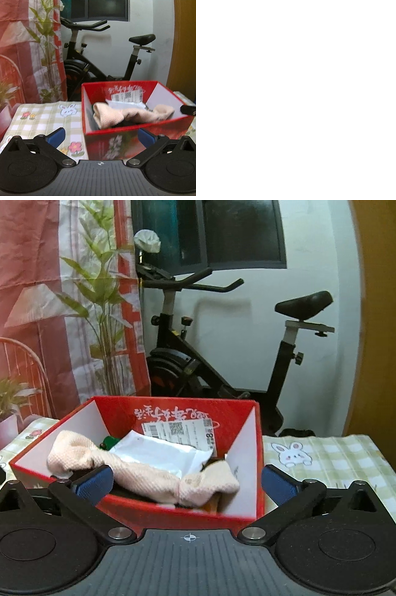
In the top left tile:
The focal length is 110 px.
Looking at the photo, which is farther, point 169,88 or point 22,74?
point 169,88

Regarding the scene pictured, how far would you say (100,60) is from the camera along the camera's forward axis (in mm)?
1274

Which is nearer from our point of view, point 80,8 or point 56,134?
point 56,134

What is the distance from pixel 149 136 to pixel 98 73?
1.015 metres

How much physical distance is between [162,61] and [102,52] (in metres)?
0.671

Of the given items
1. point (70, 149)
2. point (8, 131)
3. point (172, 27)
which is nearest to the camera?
point (70, 149)

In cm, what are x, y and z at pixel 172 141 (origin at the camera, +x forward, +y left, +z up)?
(7.9, -6.7, -3.9)

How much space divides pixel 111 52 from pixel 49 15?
2.637 feet

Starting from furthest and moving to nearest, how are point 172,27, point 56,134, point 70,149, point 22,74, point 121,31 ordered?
point 121,31 > point 172,27 > point 22,74 > point 70,149 > point 56,134

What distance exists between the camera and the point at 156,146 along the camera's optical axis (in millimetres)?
72

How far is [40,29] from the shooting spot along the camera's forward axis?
55.8cm

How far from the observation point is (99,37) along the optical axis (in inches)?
45.29

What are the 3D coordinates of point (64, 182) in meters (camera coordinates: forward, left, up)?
(0.042, 0.017, -0.041)

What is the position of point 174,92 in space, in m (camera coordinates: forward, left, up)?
(0.615, -0.501, 0.042)

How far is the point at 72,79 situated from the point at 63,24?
562mm

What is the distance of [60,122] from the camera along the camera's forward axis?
1.322 ft

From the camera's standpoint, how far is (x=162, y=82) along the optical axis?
88.0 cm

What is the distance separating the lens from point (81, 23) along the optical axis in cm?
110.8

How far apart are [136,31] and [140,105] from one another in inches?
40.80

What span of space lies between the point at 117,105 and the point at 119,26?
106.4cm

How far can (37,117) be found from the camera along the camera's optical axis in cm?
42.1

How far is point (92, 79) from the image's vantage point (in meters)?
1.148

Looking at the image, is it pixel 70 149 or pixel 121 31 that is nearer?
pixel 70 149
